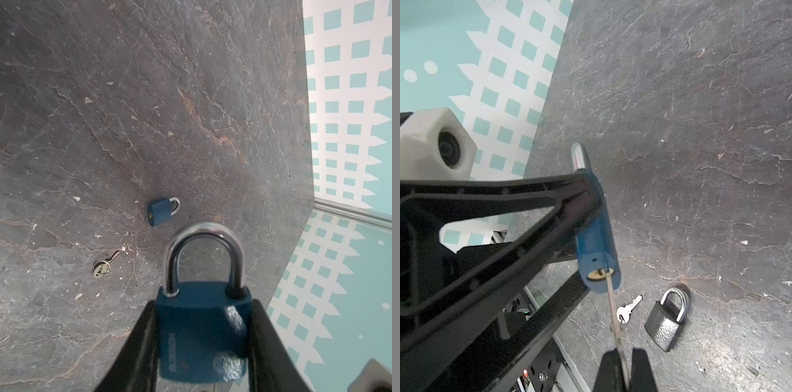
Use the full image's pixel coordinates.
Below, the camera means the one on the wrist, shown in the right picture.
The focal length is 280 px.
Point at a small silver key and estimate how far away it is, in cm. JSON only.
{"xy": [628, 310], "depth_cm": 30.0}
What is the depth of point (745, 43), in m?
0.251
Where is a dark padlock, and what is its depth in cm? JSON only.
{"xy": [666, 320], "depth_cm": 25.1}
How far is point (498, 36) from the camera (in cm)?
57.4
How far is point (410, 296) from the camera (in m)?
0.083
